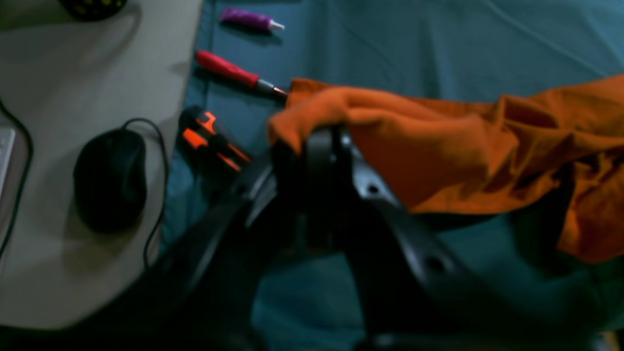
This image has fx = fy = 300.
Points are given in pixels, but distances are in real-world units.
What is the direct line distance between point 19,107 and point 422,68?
Close to 48.9 cm.

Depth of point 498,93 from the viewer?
Roughly 36.0 cm from the viewpoint.

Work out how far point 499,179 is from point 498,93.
It comes to 13.9 cm.

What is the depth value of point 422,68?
Estimated at 37.2 cm.

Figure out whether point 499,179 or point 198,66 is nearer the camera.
Point 499,179 is closer.

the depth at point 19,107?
35.9 cm or so.

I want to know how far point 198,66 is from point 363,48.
Straight line: 20.7 cm.

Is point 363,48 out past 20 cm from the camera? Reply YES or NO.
YES

